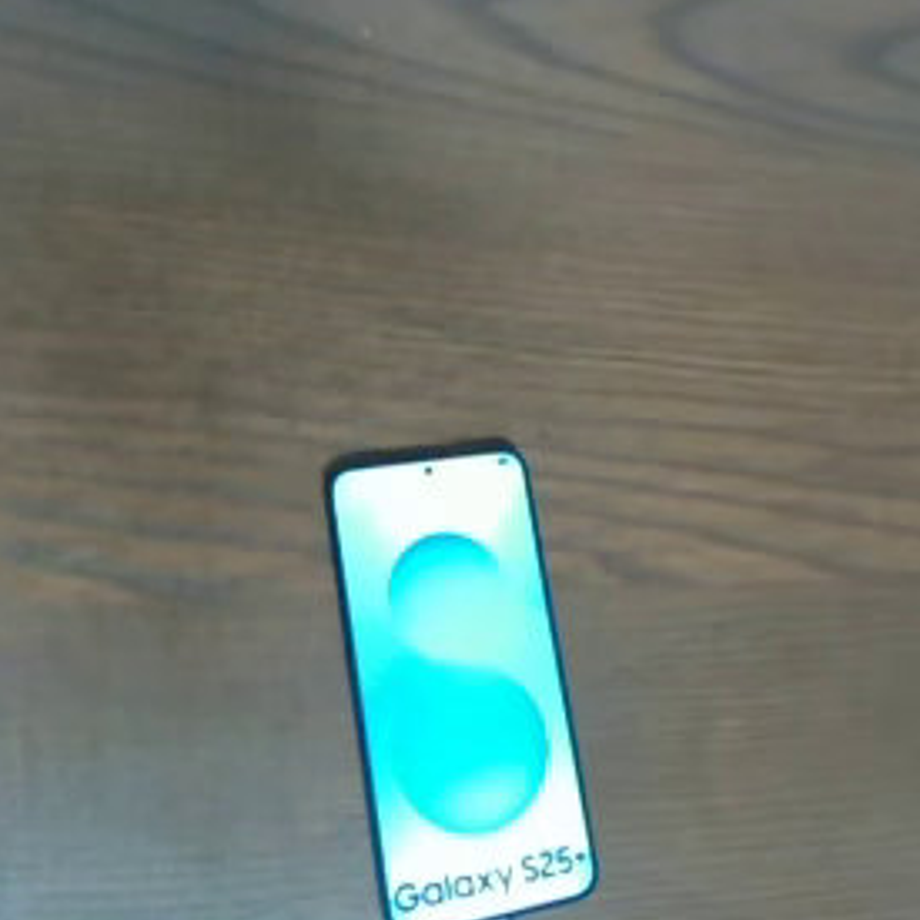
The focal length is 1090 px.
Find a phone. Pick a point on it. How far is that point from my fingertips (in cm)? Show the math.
Where the fingertips would meet: pixel (443, 763), depth ≈ 9.5 cm
Phone: pixel (449, 613), depth ≈ 38.1 cm
Forward = object depth - fingertip depth = 38.1 - 9.5 = 28.6 cm
Right of the fingertips ≈ -0.1 cm
Down from the fingertips ≈ 4.9 cm
Total distance = sqrt(forward^2 + right^2 + down^2) = sqrt(28.6^2 + (-0.1)^2 + 4.9^2) = 29.0 cm
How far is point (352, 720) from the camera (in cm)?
37.0
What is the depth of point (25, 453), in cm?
36.4
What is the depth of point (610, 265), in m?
0.447
